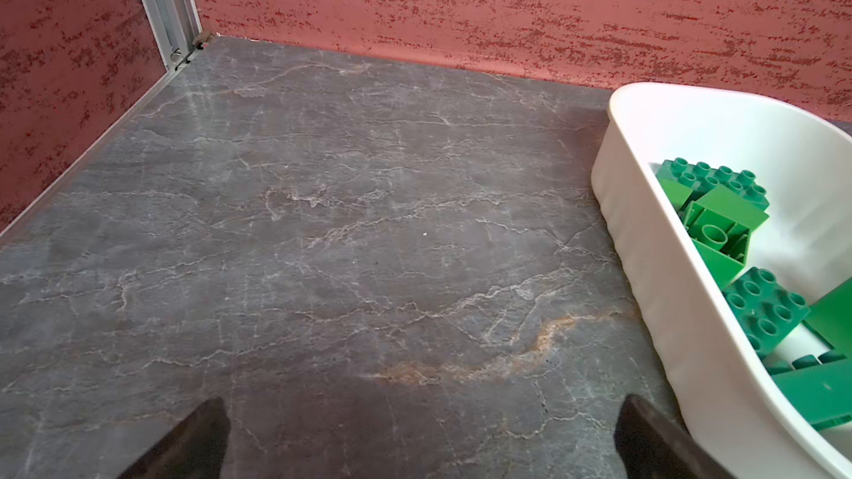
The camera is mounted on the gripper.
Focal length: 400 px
<question>What lateral and vertical jog brings the TCP onto the line toward the white tub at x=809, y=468, in millimeters? No need to be exact. Return JSON. Count right and up as positive.</question>
<answer>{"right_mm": 131, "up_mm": -48}</answer>
<question>Please tell me the depth of the white tub as seen from the camera. Measure in millimeters. No need to be exact. Return JSON.</question>
<answer>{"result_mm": 132}</answer>
